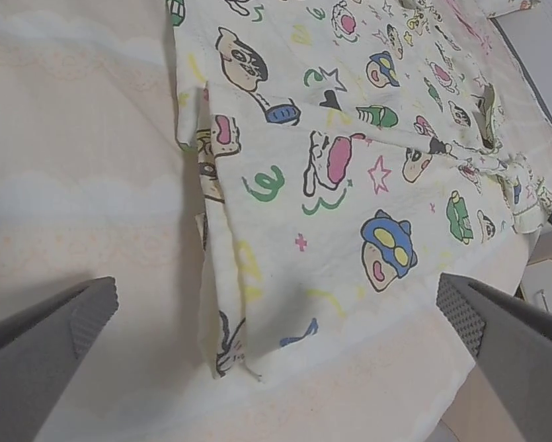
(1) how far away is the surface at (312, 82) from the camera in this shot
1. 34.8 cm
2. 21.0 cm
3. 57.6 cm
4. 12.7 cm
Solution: 2
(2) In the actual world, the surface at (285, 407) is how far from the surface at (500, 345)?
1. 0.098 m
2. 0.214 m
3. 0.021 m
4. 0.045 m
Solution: 1
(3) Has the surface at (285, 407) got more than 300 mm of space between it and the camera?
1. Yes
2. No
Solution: 2
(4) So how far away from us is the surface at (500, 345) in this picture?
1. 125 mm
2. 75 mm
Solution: 2
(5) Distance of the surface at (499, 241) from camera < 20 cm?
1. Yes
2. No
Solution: 2
